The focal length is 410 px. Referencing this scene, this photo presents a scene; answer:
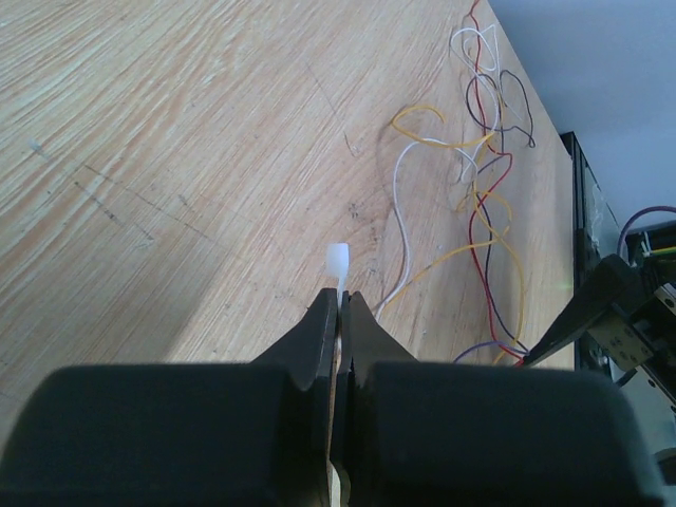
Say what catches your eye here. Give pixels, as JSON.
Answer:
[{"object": "wires", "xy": [481, 179]}]

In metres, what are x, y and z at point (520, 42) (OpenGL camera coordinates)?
(0.272, 0.317, -0.613)

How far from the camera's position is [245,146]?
0.635 feet

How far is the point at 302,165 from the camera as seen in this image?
0.218m

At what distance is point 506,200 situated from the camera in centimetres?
41.7

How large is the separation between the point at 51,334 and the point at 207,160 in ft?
0.293

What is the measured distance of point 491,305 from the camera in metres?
0.338

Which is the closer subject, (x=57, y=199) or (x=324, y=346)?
(x=324, y=346)

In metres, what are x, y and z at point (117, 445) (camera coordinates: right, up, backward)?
(-0.017, -0.014, -0.031)

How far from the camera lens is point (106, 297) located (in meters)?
0.137

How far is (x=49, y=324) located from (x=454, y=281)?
0.824ft

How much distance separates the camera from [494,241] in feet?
1.225

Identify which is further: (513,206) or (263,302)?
(513,206)

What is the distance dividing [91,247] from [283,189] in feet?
0.304

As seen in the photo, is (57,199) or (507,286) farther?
(507,286)

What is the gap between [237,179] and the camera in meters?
0.186

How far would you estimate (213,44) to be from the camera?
0.193m

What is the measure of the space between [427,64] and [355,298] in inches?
11.53
